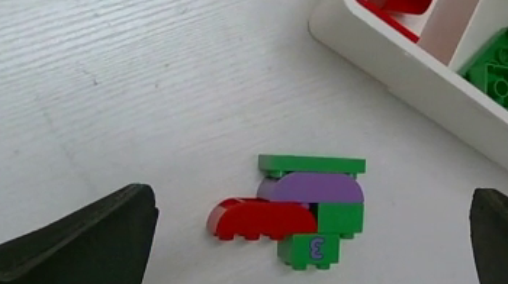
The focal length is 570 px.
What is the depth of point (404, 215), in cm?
41.7
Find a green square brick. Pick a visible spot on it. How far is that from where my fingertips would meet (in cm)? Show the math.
Where the fingertips would meet: pixel (309, 200), depth ≈ 14.9 cm
Green square brick: pixel (301, 252), depth ≈ 35.4 cm
Forward = object depth − fingertip depth = 35.4 − 14.9 = 20.5 cm
Right of the fingertips ≈ -1.3 cm
Down from the fingertips ≈ 5.6 cm
Straight-line distance = √(forward² + right² + down²) = √(20.5² + (-1.3)² + 5.6²) = 21.3 cm
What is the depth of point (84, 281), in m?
0.11
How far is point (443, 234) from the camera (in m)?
0.43
